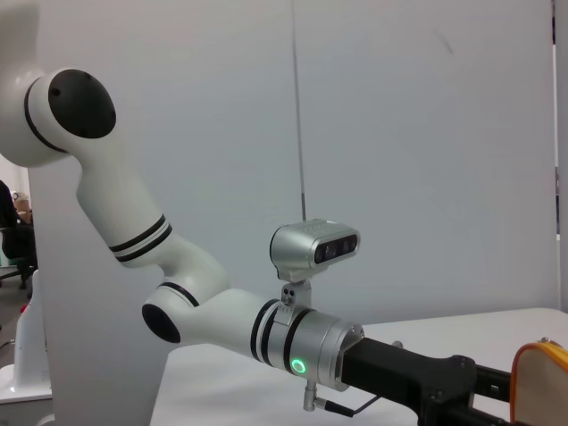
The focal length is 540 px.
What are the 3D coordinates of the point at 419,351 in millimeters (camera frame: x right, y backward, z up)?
(189, -755, -193)

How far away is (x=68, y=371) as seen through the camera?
2.715 feet

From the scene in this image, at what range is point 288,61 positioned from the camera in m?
0.798

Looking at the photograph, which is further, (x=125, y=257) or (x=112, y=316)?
(x=112, y=316)

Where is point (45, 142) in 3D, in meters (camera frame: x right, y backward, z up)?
(-0.205, -0.472, 0.061)

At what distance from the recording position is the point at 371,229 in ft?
2.797

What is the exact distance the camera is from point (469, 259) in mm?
875

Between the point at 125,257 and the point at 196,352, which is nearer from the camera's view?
the point at 125,257

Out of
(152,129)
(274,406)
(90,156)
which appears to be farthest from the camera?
(152,129)

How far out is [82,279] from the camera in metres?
0.808

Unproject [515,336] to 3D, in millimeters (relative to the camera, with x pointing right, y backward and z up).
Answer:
(337, -791, -180)

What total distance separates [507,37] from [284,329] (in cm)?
59.8

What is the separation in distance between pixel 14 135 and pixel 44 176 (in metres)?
0.333

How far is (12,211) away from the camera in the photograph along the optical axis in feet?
9.218

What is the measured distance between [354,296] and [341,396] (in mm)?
252

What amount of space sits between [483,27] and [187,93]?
45.3 cm

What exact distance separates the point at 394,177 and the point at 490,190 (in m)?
0.158

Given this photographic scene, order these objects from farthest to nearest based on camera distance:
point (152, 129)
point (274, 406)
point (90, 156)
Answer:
1. point (152, 129)
2. point (274, 406)
3. point (90, 156)

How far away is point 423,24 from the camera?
807 millimetres

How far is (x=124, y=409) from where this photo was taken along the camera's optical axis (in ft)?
2.770

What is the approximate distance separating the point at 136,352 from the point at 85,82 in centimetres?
48.9

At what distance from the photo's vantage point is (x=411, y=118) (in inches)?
32.64

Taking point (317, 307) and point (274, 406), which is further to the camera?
point (317, 307)
